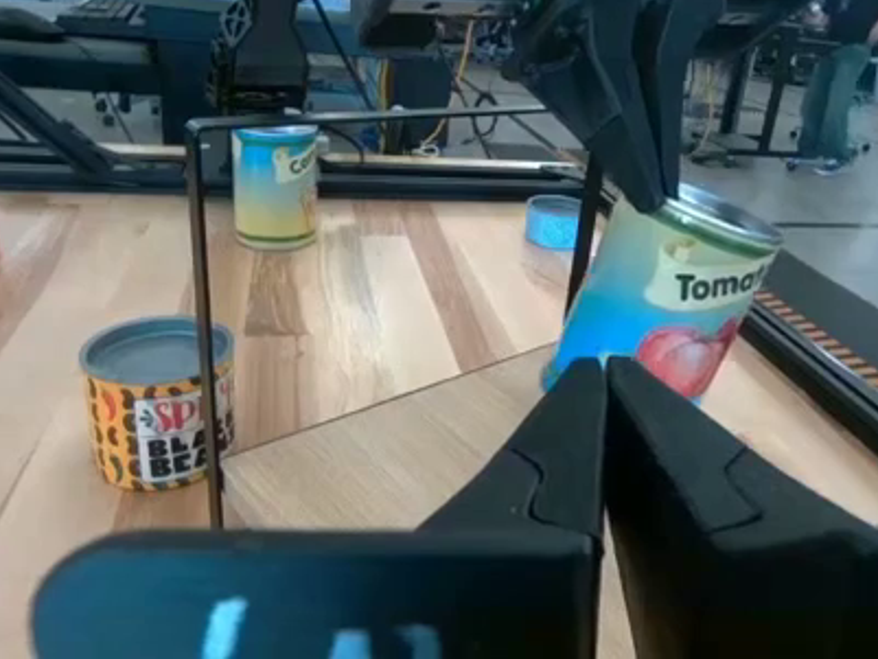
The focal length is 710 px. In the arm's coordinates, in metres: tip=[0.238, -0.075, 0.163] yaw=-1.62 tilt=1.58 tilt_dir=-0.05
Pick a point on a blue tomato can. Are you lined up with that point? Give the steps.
Blue tomato can: at (668, 298)
Where the gripper would land, going straight down: below the picture
Error right in the picture: about 0.044 m
Error up in the picture: about 0.144 m
Picture right, in the arm's axes = (cos(yaw), sin(yaw)) = (cos(-1.62), sin(-1.62)) = (-0.049, -0.999)
Picture up, in the arm's axes = (-sin(yaw), cos(yaw)) = (0.999, -0.049)
Move = error right * picture right + error up * picture up = 0.044 * (-0.049, -0.999) + 0.144 * (0.999, -0.049) = (0.142, -0.051) m
New position = tip + move = (0.238, -0.075) + (0.142, -0.051) = (0.380, -0.126) m
Distance to move = sqrt(0.142^2 + (-0.051)^2) = 0.151 m
Lined up (within 0.02 m)? 0.151 >= 0.02, so no
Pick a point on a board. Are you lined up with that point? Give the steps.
Board: at (386, 458)
Where the gripper would land, going straight down: below the picture
Error right in the picture: about -0.055 m
Error up in the picture: about 0.143 m
Picture right, in the arm's axes = (cos(yaw), sin(yaw)) = (cos(-1.62), sin(-1.62)) = (-0.049, -0.999)
Picture up, in the arm's axes = (-sin(yaw), cos(yaw)) = (0.999, -0.049)
Move = error right * picture right + error up * picture up = -0.055 * (-0.049, -0.999) + 0.143 * (0.999, -0.049) = (0.146, 0.048) m
New position = tip + move = (0.238, -0.075) + (0.146, 0.048) = (0.384, -0.027) m
Distance to move = sqrt(0.146^2 + 0.048^2) = 0.154 m
Lined up (within 0.02 m)? 0.154 >= 0.02, so no
